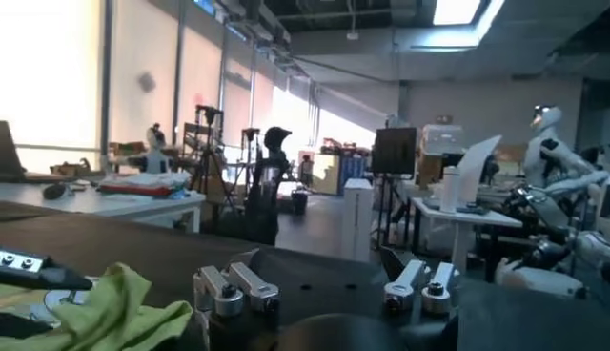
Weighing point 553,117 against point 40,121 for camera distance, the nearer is point 553,117.
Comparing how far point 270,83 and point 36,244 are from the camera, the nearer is point 36,244.
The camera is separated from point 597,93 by 641 centimeters.
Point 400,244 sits 355 centimeters from the camera.
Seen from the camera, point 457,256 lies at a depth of 138 centimeters.
